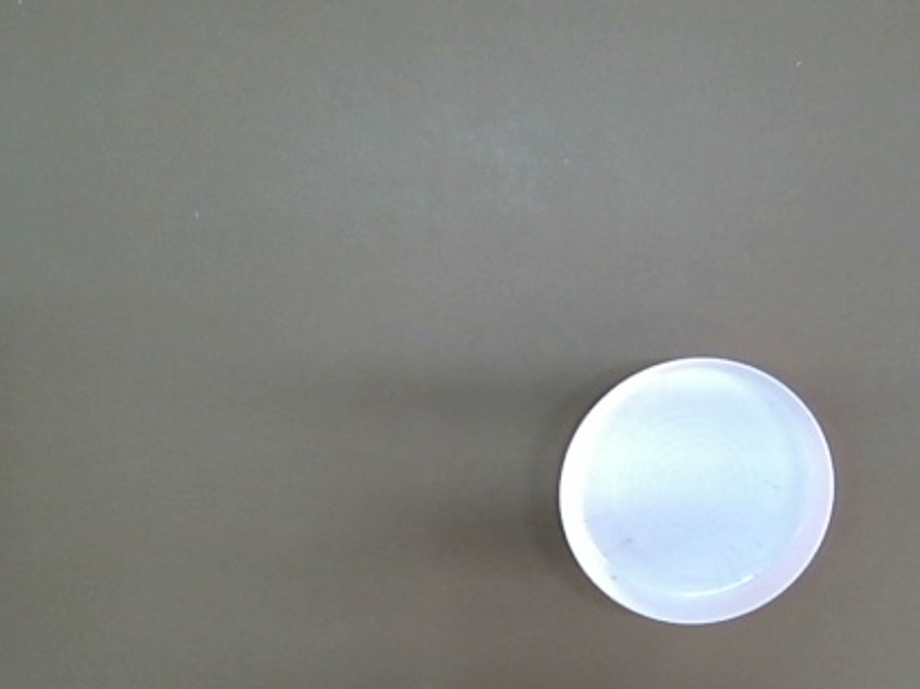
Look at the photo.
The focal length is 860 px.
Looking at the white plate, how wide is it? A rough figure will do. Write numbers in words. Nineteen centimetres
